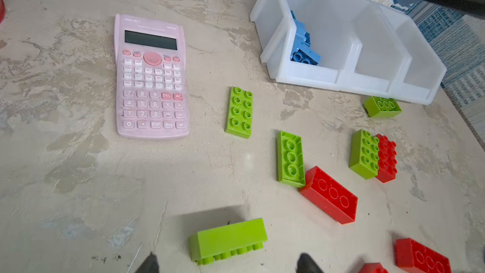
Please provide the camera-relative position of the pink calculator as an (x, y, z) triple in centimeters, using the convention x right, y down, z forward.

(-9.4, -10.1, 28.1)

